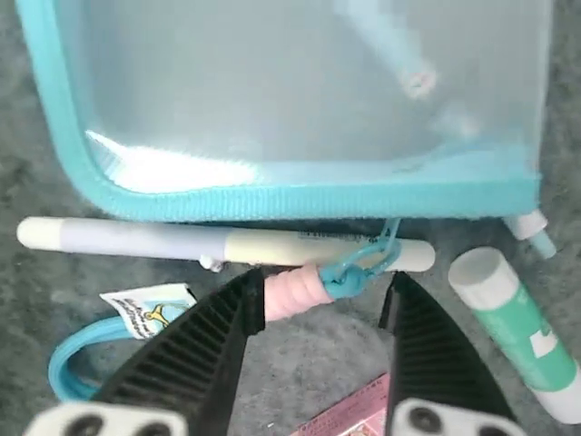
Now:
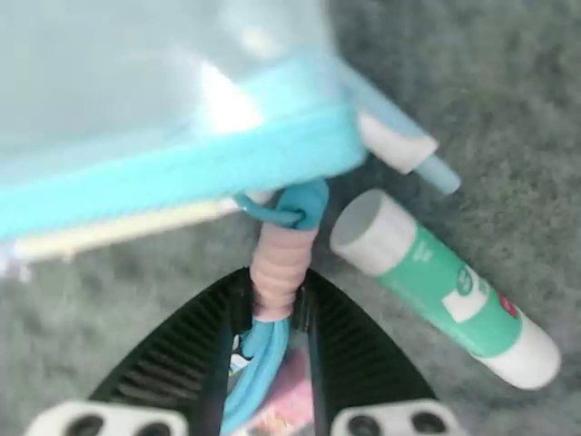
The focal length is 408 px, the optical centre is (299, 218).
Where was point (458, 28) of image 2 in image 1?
[566, 150]
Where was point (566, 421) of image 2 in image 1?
out of view
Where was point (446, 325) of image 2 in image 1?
[525, 359]
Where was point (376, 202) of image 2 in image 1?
[495, 257]
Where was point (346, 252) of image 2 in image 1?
[469, 289]
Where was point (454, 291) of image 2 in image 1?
[539, 331]
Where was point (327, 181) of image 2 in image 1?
[451, 236]
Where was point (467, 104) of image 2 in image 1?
[561, 199]
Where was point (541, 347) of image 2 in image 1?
out of view
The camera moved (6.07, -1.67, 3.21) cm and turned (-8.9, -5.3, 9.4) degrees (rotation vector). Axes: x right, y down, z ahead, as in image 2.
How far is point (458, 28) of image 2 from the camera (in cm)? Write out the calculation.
Match in image 1: (566, 150)
Lens distortion: small
With the camera's turn undone = (566, 150) rotated by (8.9, 5.3, -9.4) degrees = (617, 23)
Shift in x = 617 - 458 = 159 px
Pixels from centre = 617 - 299 = 318 px
Depth = (focal length * move right - pixels from centre * move ahead) / shift = (408 * 6.07 - 318 * 3.21) / 159 = (2476.56 - 1020.78) / 159 = 1455.78 / 159 = 9.2 cm
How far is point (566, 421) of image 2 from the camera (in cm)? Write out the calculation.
Match in image 1: out of view, so can't triangulate
Depth by eye: about 16.1 cm
